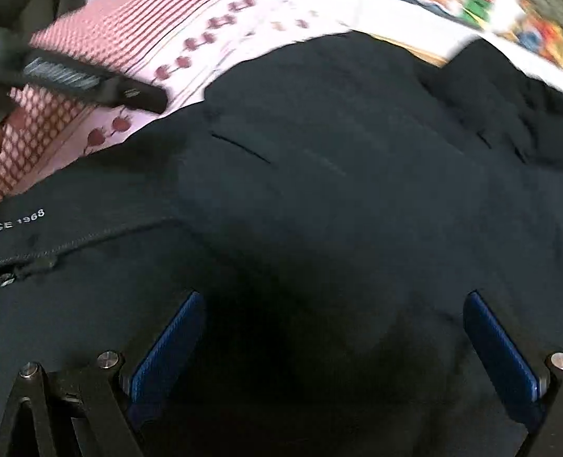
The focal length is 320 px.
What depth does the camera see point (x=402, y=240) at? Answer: 7.0 inches.
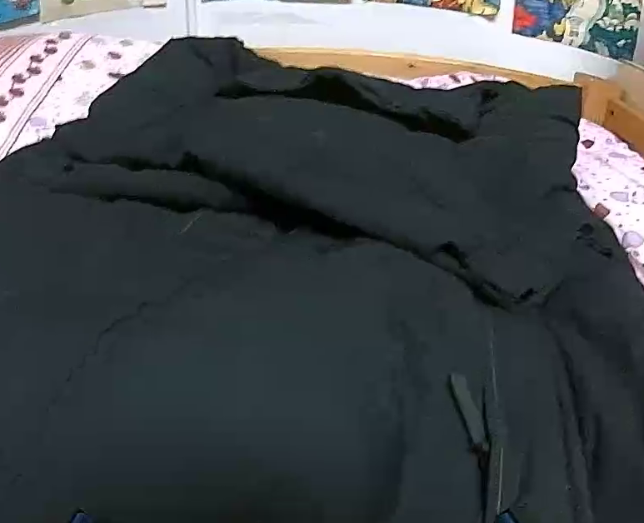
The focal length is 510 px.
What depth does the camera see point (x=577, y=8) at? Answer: 30.8 inches.
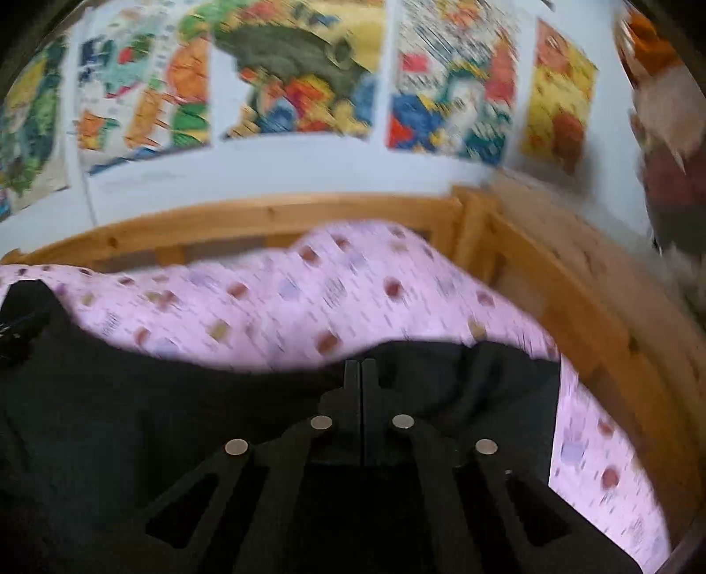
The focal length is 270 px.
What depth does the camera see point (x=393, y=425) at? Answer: 2.9 inches.
